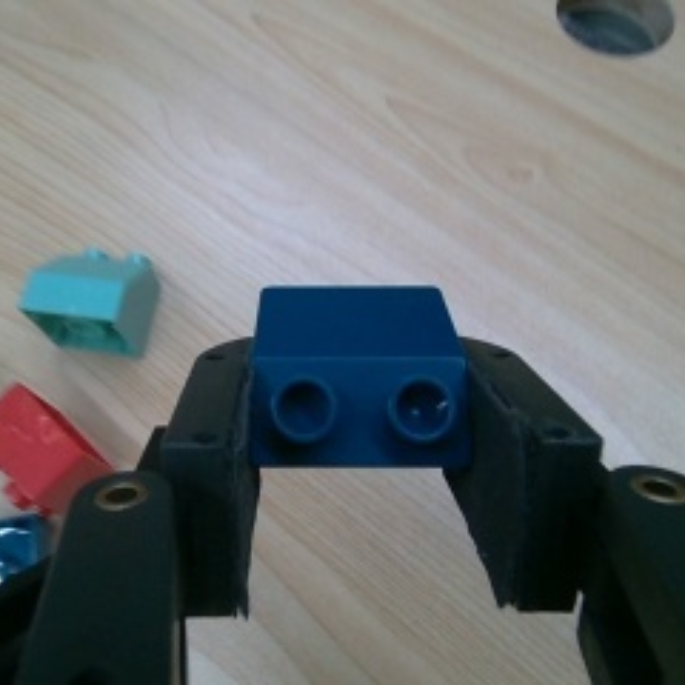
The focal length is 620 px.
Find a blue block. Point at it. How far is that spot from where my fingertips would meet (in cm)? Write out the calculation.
Where the fingertips would meet: pixel (347, 379), depth ≈ 11.2 cm
Blue block: pixel (355, 358), depth ≈ 9.0 cm
Ahead = object depth - fingertip depth = 9.0 - 11.2 = -2.2 cm
Right of the fingertips ≈ -0.1 cm
Down from the fingertips ≈ -0.4 cm
Distance = sqrt(ahead^2 + right^2 + down^2) = sqrt((-2.2)^2 + (-0.1)^2 + (-0.4)^2) = 2.2 cm
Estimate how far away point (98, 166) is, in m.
0.247
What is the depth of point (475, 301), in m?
0.219
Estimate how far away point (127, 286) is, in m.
0.192
